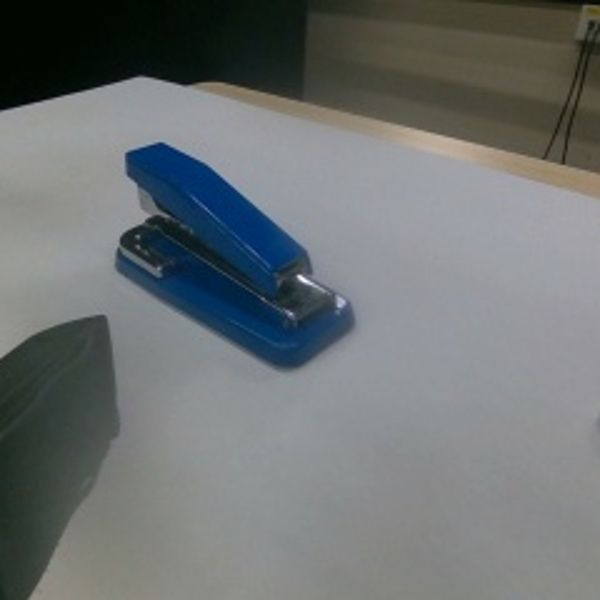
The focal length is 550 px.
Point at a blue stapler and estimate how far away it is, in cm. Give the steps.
Position in the image: (216, 258)
Endpoints: (189, 314), (259, 210)
Size in pixels = sqrt((259 - 189)^2 + (314 - 210)^2) = 125 px
Actual size ≈ 5.8 cm
Depth = focal length * actual size / size in pixels = 550 * 5.8 / 125 = 25.5 cm
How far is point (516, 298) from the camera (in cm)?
27.2
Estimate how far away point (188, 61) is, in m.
1.065
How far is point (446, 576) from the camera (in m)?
0.158
